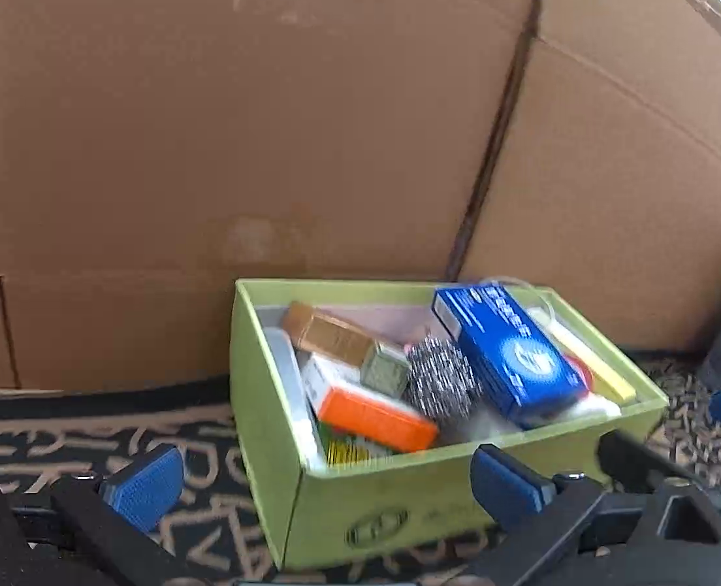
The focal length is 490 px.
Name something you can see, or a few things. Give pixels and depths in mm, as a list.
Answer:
- blue carton (509, 353): 284 mm
- orange-and-white pack (375, 418): 261 mm
- lime-green open box (437, 480): 222 mm
- copper-coloured pack (333, 336): 304 mm
- steel scourer (441, 379): 280 mm

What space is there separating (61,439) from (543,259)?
0.416m

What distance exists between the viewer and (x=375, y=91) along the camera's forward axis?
29.7 cm

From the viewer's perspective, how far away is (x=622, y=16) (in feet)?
1.080

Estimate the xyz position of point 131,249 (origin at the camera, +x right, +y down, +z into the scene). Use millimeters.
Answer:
(-143, -30, 282)

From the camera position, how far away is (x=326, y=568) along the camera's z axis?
23.4 centimetres

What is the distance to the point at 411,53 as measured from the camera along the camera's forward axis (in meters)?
0.291

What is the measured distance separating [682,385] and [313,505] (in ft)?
2.003

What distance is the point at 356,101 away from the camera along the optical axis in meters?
0.295

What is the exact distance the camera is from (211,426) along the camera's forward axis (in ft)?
1.032

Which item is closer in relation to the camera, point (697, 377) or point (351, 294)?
point (351, 294)

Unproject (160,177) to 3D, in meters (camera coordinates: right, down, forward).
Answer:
(-0.118, -0.071, 0.269)

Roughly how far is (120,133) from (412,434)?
23.9cm

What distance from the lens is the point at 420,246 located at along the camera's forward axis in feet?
1.226

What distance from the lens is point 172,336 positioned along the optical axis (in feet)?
1.060

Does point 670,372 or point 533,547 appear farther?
point 670,372

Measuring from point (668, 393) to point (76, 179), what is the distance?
67.3 cm

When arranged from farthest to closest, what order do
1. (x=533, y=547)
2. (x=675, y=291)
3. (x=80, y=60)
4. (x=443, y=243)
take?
(x=675, y=291)
(x=443, y=243)
(x=80, y=60)
(x=533, y=547)
